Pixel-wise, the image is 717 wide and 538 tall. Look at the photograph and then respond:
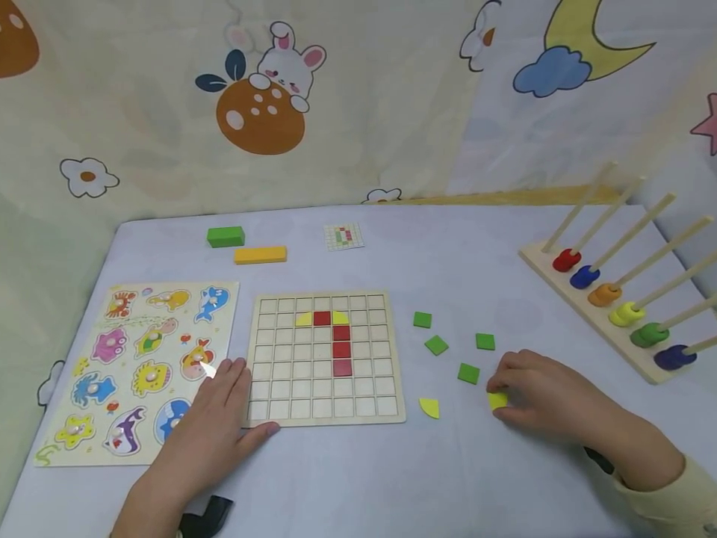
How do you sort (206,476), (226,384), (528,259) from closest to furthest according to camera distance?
(206,476)
(226,384)
(528,259)

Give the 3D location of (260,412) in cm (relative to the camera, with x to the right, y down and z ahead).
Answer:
(-13.3, 21.6, 46.5)

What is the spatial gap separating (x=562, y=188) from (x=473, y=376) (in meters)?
0.50

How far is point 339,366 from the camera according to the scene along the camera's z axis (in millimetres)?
503

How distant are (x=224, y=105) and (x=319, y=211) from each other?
0.27 metres

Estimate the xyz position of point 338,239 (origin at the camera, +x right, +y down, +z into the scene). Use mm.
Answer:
(-38, -62, 650)

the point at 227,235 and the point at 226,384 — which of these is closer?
the point at 226,384

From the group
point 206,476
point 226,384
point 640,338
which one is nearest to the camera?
point 206,476

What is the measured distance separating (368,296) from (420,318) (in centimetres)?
9.1

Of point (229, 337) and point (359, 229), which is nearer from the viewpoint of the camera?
point (229, 337)

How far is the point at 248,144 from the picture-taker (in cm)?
55.6

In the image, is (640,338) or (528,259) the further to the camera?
(528,259)

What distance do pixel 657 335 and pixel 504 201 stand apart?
14.67 inches

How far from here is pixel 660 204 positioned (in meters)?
0.43

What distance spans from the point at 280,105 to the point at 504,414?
55.9 cm

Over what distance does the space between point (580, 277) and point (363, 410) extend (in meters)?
0.40

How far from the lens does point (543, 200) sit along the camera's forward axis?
0.76m

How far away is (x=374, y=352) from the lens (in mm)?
517

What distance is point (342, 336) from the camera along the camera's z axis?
0.53 metres

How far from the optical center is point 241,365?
1.630ft

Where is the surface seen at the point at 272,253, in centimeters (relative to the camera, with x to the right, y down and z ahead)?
(-15.6, -3.0, 62.0)

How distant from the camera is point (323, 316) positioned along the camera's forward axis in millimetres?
552

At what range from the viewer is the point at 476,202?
73.0 cm
